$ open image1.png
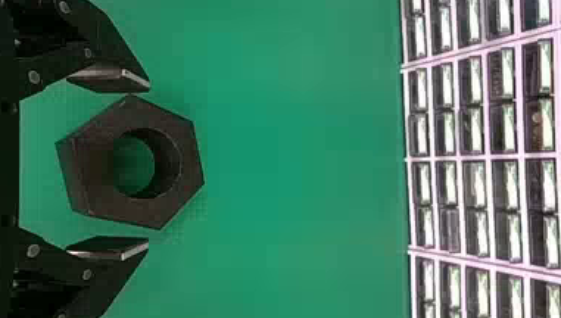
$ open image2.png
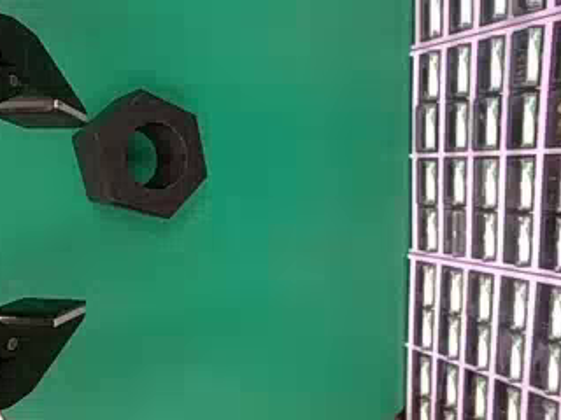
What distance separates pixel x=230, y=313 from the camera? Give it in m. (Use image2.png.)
around 0.402 m

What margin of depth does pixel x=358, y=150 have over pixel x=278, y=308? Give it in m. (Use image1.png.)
around 0.118 m

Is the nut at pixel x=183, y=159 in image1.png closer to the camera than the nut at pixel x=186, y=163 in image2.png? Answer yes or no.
yes

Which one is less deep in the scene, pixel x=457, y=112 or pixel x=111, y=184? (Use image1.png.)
pixel x=111, y=184

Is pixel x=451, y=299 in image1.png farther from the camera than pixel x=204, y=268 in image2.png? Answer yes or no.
yes

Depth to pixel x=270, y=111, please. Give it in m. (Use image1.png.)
around 0.370 m

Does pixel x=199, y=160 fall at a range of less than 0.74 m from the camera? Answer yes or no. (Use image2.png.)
yes

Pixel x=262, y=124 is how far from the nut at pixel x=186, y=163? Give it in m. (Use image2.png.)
around 0.146 m

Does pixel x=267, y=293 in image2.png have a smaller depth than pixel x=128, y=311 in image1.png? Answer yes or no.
no

